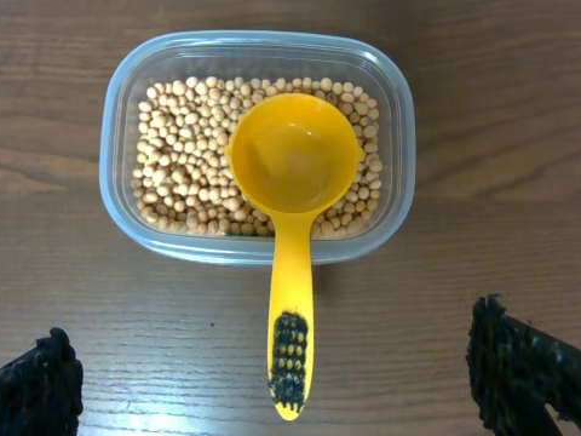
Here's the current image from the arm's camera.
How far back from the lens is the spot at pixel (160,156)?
Roughly 21.1 cm from the viewpoint.
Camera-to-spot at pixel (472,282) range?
Depth: 27.7 cm.
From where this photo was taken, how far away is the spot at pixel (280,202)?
The camera is 20.1 cm from the spot at pixel (280,202).
